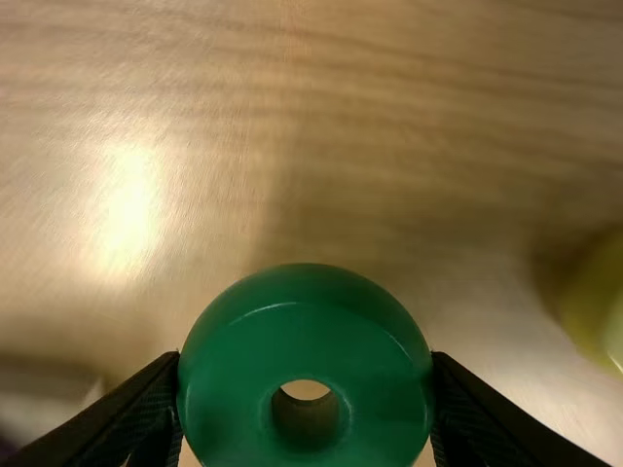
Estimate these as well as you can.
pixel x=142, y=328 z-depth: 124mm
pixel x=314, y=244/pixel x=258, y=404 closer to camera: Pixel x=258, y=404
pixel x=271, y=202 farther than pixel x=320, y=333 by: 36mm
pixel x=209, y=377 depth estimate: 75mm
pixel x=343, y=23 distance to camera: 94mm
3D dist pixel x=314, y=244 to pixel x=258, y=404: 51mm
